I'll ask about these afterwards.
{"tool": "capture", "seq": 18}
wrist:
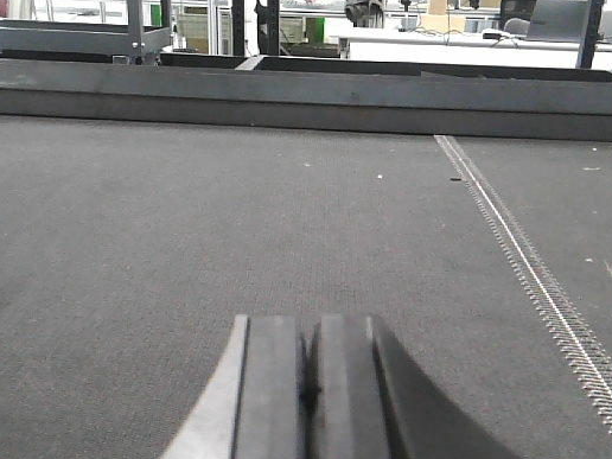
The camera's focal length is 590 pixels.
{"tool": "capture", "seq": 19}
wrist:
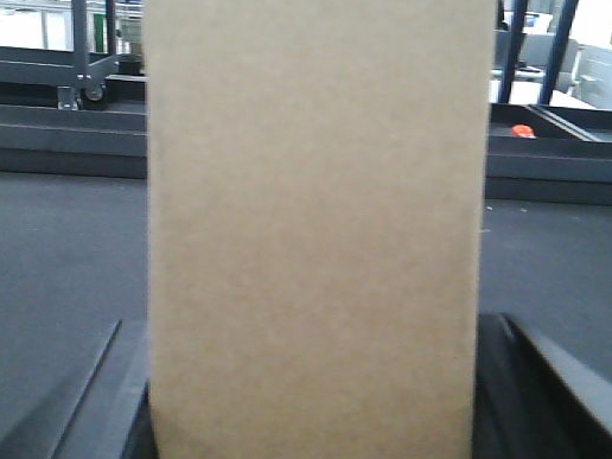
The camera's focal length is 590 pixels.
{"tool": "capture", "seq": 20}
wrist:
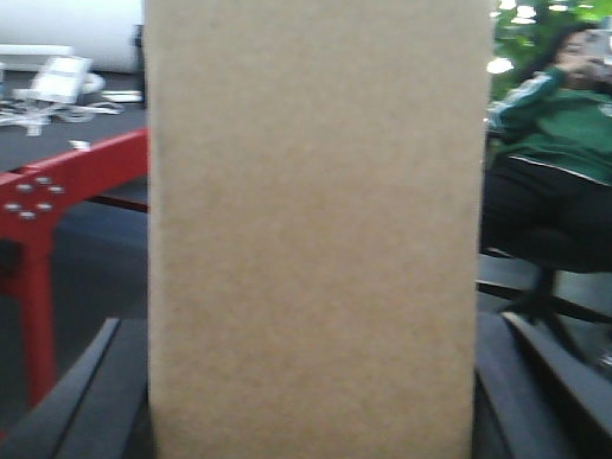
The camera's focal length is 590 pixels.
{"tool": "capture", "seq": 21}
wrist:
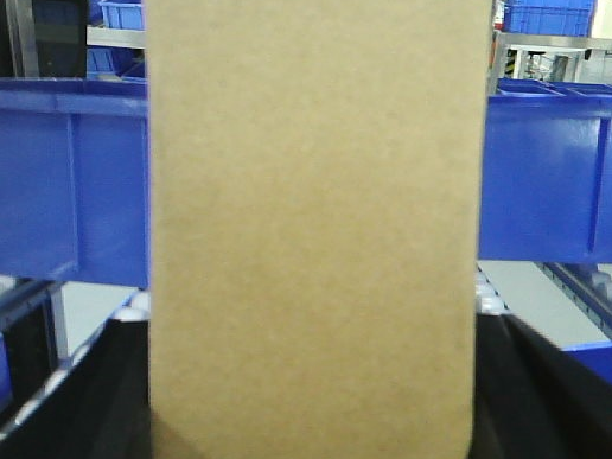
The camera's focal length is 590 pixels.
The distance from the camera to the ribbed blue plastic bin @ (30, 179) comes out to 51.8 centimetres.
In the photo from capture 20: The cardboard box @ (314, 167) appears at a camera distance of 8.9 centimetres.
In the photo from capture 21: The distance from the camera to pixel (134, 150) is 49.7 centimetres.
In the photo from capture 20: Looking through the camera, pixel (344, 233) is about 9.1 centimetres away.
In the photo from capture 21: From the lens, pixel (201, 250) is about 8.5 centimetres away.
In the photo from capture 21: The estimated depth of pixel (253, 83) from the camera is 8.4 centimetres.
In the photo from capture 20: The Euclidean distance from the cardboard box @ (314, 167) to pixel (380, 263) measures 1.8 centimetres.
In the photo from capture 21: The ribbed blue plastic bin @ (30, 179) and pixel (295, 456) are 49.9 centimetres apart.
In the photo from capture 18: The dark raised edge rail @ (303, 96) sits 89.0 centimetres from the camera.
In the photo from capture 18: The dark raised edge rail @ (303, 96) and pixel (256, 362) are 82.4 centimetres apart.
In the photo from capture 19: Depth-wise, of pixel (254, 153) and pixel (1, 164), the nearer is pixel (254, 153).
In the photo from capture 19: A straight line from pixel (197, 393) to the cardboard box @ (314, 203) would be 3.6 centimetres long.
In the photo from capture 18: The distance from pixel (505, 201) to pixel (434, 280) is 21.8 centimetres.
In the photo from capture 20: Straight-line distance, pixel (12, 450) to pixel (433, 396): 5.8 centimetres.
